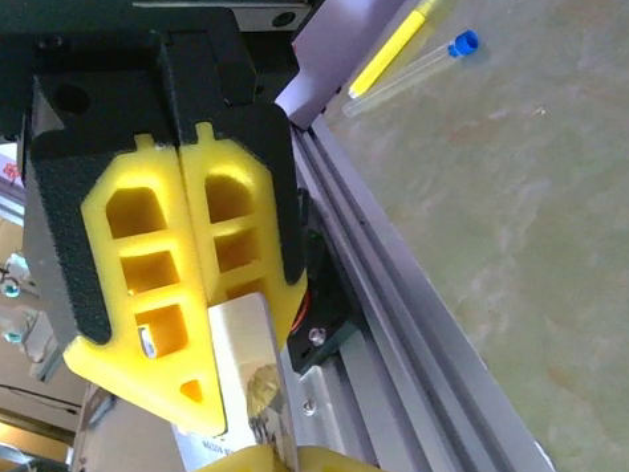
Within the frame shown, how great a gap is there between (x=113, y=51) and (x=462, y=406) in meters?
0.236

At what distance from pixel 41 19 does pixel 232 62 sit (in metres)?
0.035

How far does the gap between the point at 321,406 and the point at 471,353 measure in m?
0.118

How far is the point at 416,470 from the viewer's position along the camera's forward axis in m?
0.263

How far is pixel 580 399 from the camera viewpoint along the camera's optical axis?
0.708 ft

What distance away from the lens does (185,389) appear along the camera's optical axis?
0.334ft

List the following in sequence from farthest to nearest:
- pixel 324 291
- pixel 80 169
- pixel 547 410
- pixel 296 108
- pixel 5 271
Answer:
pixel 5 271, pixel 296 108, pixel 324 291, pixel 547 410, pixel 80 169

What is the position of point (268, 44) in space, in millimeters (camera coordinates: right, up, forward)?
(-12, 50, 139)

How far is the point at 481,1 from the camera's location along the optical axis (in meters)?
0.443

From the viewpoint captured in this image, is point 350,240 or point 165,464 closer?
point 350,240

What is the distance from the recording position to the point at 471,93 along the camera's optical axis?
0.390 m

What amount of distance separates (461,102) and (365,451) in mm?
257

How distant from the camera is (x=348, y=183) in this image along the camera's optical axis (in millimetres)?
481

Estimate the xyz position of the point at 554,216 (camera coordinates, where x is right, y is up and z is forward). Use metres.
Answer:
(0.123, 0.010, 0.275)

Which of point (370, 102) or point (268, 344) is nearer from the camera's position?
point (268, 344)

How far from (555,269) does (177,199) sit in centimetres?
21.7

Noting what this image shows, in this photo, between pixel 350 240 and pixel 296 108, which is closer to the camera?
pixel 350 240

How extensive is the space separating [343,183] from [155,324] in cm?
40.2

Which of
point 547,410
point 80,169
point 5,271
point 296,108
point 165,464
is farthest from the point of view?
point 5,271

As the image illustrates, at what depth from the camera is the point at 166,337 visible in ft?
0.335

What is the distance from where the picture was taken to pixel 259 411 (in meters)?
0.092

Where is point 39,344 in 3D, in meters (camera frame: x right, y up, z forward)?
(-0.657, -0.257, 1.173)

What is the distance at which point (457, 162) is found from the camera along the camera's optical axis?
362 millimetres
